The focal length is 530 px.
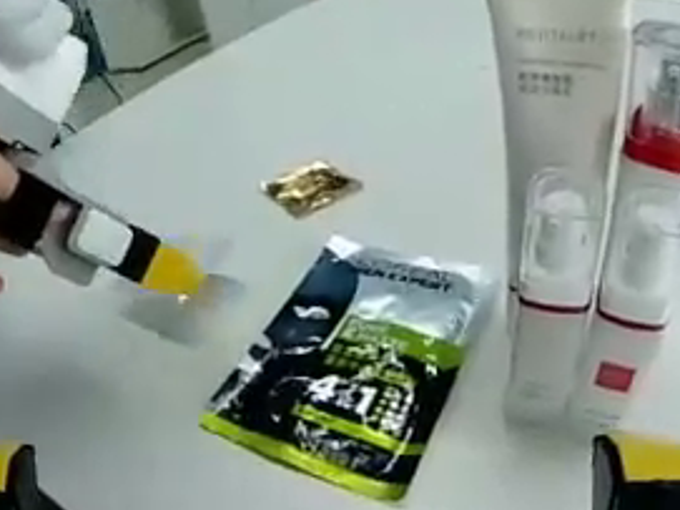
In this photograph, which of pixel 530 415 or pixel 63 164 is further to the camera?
pixel 63 164

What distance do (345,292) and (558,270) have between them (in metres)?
0.165

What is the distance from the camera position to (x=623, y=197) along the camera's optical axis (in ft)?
0.602

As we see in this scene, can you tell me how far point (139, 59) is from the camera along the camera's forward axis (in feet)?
11.102

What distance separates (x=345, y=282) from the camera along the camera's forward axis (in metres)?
0.322

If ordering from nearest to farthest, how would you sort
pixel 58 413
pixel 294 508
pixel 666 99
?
pixel 666 99 → pixel 294 508 → pixel 58 413

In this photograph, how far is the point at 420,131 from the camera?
47.6cm

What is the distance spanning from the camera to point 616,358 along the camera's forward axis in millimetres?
175

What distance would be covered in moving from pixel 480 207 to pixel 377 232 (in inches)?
3.03

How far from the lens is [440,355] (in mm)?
266

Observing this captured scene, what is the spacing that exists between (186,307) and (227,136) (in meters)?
0.262

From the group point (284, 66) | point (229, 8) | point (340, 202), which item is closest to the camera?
point (340, 202)

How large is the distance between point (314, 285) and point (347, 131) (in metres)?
0.224

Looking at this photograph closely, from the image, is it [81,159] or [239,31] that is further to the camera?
[239,31]

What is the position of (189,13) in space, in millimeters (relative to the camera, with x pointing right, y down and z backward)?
(-1092, -1750, -3461)

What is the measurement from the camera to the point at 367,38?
29.71 inches

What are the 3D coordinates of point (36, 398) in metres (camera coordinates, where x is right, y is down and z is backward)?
(-0.186, 0.093, -0.281)

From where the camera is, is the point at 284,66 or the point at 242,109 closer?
the point at 242,109

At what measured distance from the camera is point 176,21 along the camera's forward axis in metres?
3.437

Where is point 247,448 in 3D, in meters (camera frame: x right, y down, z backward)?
(-0.044, 0.095, -0.243)

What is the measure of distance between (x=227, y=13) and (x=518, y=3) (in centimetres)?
302.6

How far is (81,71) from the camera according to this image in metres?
0.225

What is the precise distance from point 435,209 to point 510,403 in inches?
7.14
